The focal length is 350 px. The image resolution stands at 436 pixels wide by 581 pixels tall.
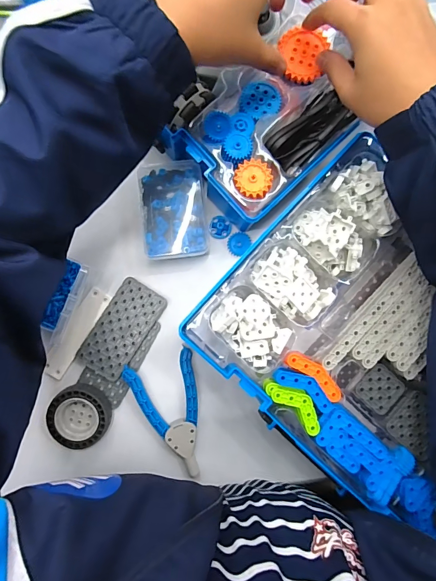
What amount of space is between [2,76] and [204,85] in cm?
18.1

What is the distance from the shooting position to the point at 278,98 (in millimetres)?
339

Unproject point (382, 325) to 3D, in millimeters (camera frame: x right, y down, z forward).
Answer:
(153, 32, 327)

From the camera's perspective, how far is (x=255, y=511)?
9.75 inches

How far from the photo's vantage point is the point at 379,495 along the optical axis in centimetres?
31.9

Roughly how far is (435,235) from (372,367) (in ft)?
0.427

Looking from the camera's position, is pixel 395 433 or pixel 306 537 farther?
pixel 395 433

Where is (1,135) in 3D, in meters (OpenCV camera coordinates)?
(-0.127, -0.091, 0.205)

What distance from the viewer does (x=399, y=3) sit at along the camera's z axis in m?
0.244

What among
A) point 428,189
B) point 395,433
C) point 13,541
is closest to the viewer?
point 13,541

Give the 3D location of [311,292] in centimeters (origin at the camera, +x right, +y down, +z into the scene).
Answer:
(8.7, 0.2, 32.5)

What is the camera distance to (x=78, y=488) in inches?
8.77

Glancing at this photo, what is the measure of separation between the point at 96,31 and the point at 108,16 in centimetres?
1.3

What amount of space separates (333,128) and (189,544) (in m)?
0.342

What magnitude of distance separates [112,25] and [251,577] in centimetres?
32.7

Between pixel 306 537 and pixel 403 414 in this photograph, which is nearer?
pixel 306 537

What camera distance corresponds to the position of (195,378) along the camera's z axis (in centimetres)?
37.6

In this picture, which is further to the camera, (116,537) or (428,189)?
(428,189)

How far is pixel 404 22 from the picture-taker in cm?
24.2

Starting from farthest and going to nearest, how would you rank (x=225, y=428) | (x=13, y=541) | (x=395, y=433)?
(x=225, y=428) → (x=395, y=433) → (x=13, y=541)

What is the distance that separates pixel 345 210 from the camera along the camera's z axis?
334 mm

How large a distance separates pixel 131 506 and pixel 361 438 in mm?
210

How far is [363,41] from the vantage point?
251 mm
